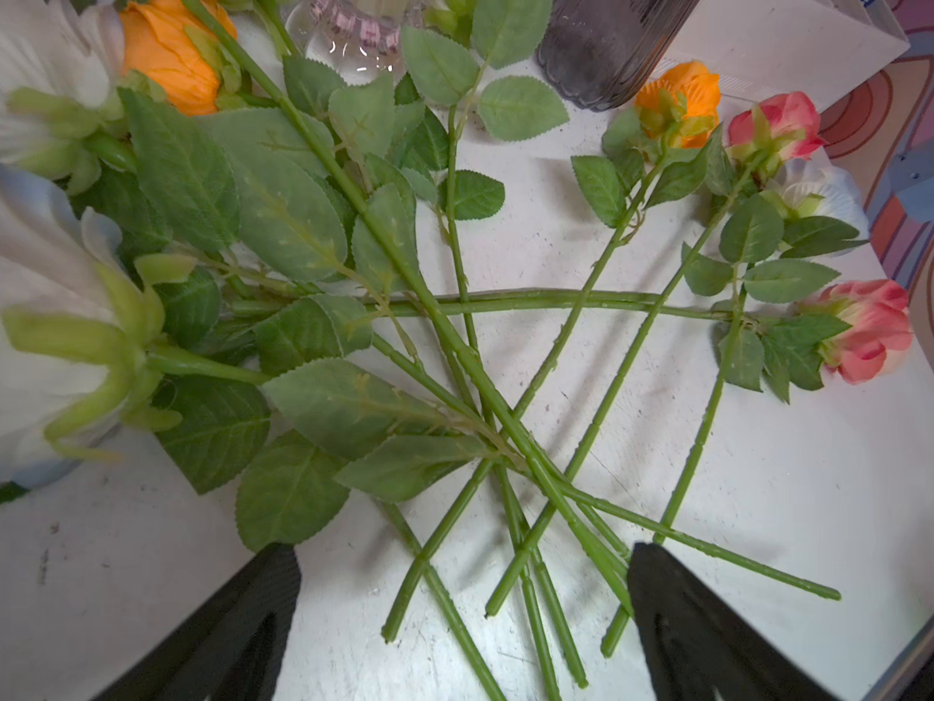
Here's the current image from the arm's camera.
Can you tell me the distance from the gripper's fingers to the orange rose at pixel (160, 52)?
approx. 0.204 meters
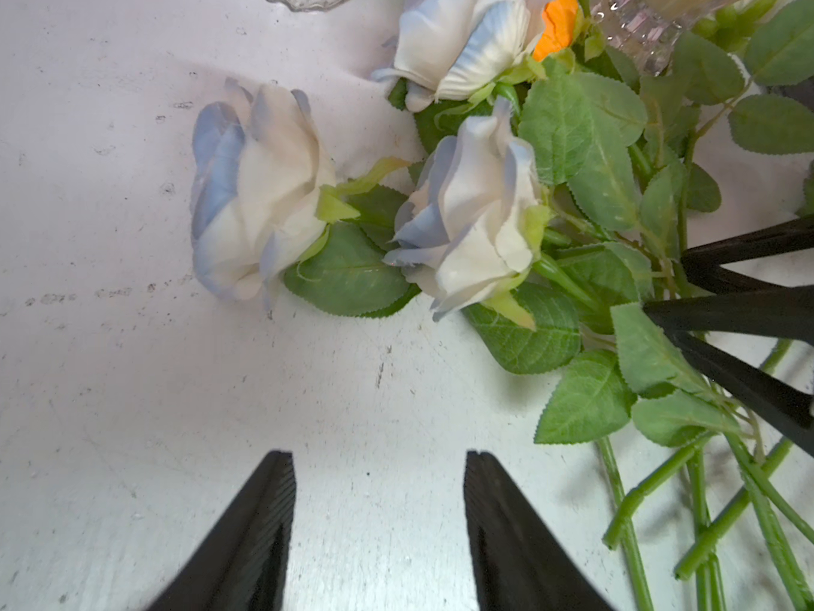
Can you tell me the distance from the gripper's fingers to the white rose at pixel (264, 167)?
approx. 0.087 meters
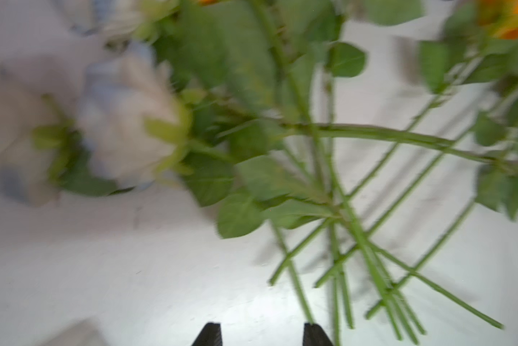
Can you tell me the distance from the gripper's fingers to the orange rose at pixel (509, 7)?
approx. 0.386 meters
